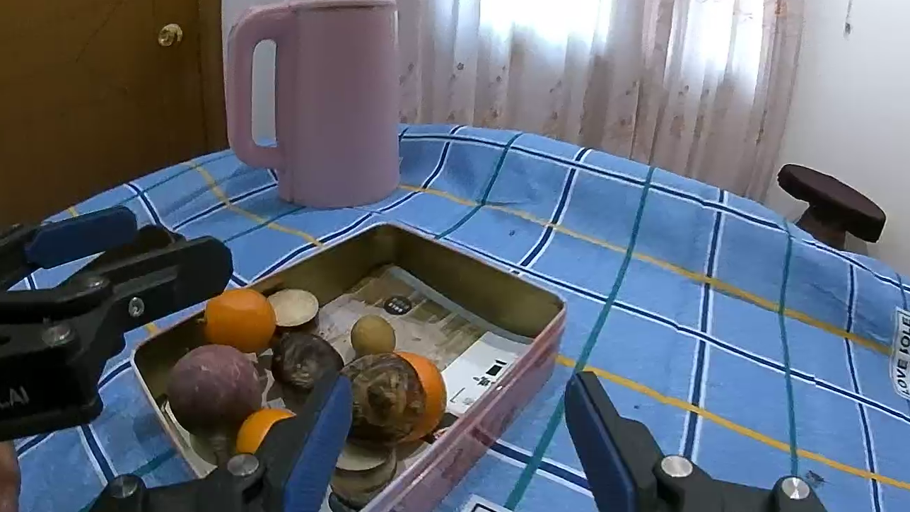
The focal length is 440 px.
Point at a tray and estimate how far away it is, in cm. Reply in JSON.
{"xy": [496, 298], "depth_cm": 27.3}
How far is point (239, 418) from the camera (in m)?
0.173
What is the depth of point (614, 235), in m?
0.385
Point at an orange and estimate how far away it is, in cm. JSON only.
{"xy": [240, 317], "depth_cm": 20.1}
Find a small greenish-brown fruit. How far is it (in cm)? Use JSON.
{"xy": [370, 336], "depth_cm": 24.0}
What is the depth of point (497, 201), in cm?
43.6
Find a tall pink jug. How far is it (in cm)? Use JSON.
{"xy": [335, 154], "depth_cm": 41.0}
